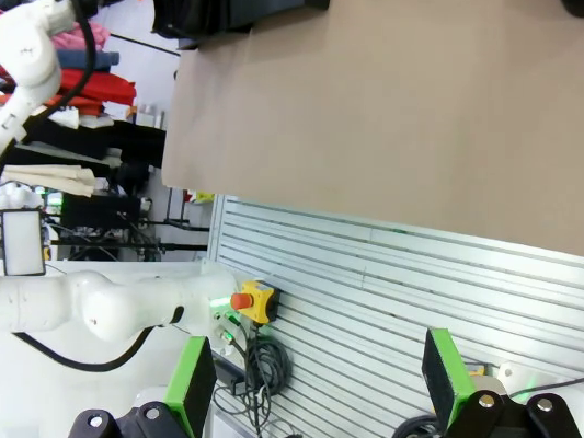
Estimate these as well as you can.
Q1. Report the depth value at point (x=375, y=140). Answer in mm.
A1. around 576mm

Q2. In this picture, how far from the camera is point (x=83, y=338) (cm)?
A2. around 163.0cm

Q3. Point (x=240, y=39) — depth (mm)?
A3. around 835mm

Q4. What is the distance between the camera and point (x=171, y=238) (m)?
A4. around 2.810m

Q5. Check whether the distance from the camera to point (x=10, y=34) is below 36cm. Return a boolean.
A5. false

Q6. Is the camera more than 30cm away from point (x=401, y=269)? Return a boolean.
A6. true

